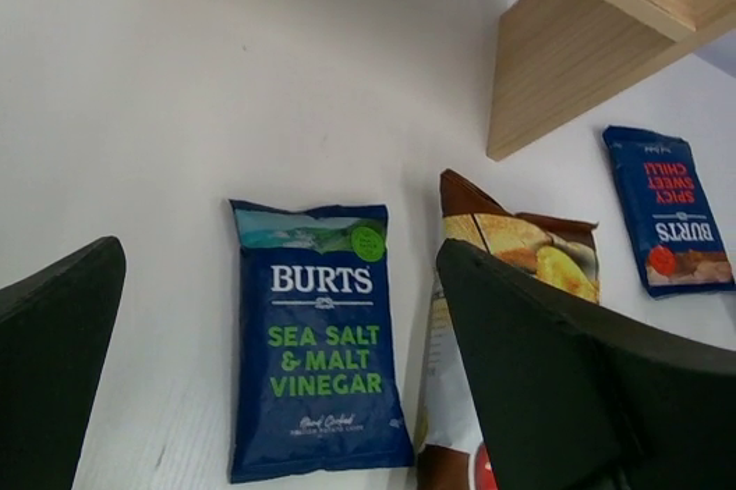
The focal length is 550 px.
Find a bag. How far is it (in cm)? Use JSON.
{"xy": [319, 408], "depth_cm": 37.1}
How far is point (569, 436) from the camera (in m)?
0.085
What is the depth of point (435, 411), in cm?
39.1
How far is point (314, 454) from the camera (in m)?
0.366
